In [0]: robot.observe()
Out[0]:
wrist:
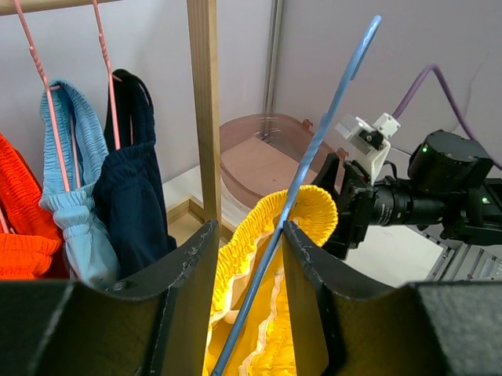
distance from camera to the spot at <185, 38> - 73 cm
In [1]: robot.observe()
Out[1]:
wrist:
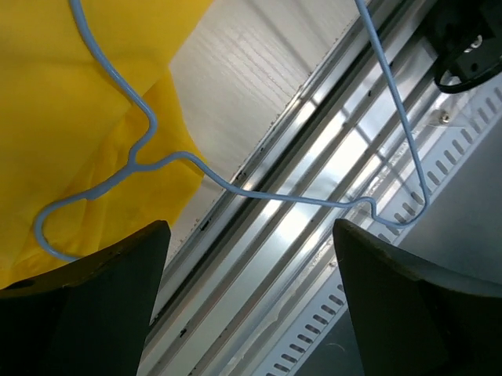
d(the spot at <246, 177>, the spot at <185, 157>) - 5 cm
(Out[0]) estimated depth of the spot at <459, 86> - 67 cm
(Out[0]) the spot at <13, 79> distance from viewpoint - 53 cm
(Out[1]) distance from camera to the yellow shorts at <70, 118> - 15 cm
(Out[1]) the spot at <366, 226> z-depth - 25 cm
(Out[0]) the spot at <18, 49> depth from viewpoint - 51 cm
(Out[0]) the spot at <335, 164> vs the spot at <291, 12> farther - The spot at <291, 12>
